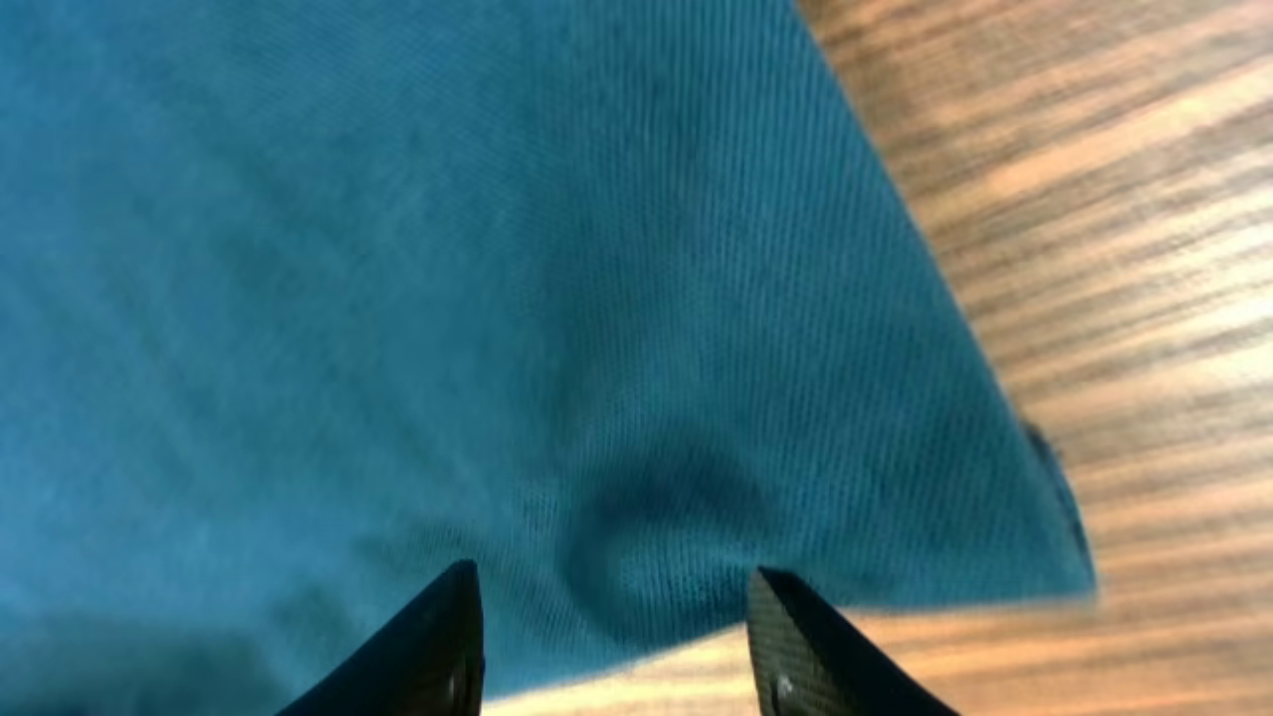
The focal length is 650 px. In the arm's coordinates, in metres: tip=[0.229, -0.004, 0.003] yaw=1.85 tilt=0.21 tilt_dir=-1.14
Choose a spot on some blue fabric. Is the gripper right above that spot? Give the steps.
Blue fabric: at (470, 285)
Where the gripper would land: (641, 550)
Error right in the picture ≈ -0.027 m
Error up in the picture ≈ 0.041 m
Picture right, in the arm's axes = (cos(yaw), sin(yaw)) = (cos(1.85), sin(1.85)) = (-0.276, 0.961)
Picture up, in the arm's axes = (-sin(yaw), cos(yaw)) = (-0.961, -0.276)
Move = error right × picture right + error up × picture up = -0.027 × (-0.276, 0.961) + 0.041 × (-0.961, -0.276) = (-0.032, -0.037) m
Target = tip + move = (0.229, -0.004) + (-0.032, -0.037) = (0.197, -0.041) m
Length of the move = √((-0.032)² + (-0.037)²) = 0.049 m
Lined up (within 0.02 m)? 0.049 ≥ 0.02, so no
